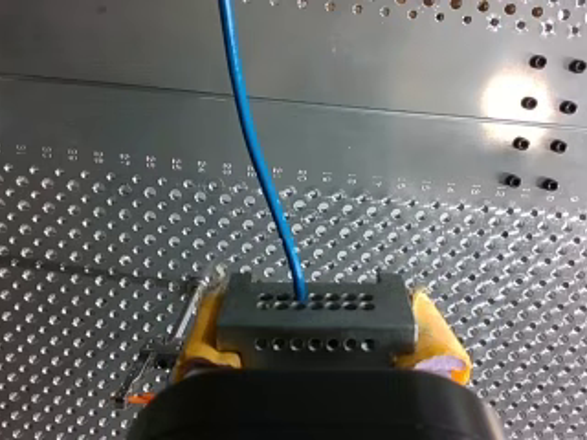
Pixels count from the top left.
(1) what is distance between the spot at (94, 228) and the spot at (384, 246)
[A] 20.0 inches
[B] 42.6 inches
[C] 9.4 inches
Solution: [C]
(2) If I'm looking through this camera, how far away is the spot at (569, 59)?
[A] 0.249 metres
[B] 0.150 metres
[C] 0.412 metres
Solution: [C]
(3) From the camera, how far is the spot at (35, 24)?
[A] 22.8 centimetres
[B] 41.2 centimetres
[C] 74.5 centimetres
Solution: [B]
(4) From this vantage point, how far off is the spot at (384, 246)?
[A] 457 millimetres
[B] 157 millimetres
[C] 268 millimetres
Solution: [A]
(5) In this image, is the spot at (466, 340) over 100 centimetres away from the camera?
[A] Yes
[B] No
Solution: [B]
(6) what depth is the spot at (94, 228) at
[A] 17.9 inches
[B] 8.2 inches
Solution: [A]
